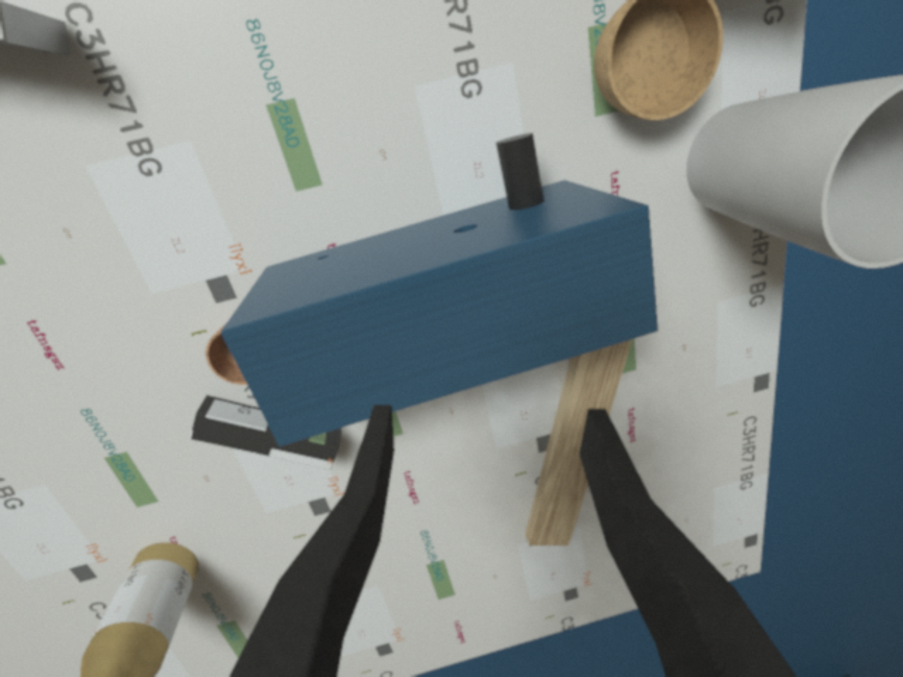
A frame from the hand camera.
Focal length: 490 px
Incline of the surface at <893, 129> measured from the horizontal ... 86°
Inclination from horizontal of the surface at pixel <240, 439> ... 0°
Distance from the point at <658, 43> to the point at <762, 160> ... 8.4 centimetres
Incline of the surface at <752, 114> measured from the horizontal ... 85°
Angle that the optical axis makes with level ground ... 65°
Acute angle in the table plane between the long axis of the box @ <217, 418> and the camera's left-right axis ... 22°
